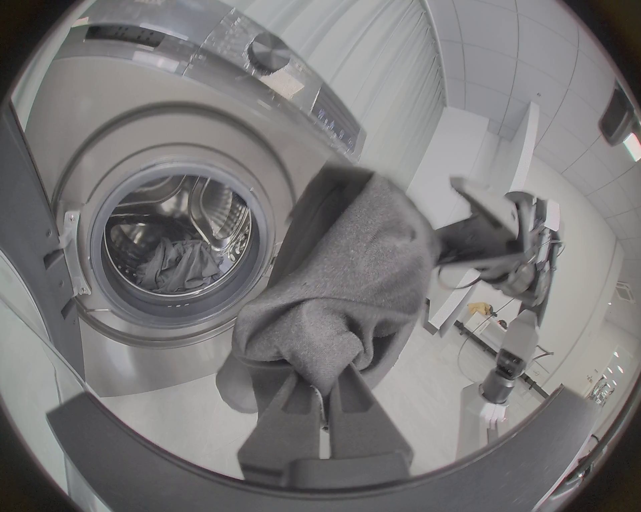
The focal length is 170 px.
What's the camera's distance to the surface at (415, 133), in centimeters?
152.9
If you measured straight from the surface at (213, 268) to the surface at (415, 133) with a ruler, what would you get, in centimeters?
223.0
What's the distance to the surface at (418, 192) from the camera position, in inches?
83.5
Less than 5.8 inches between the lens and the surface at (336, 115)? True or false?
false
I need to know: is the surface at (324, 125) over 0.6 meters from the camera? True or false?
false
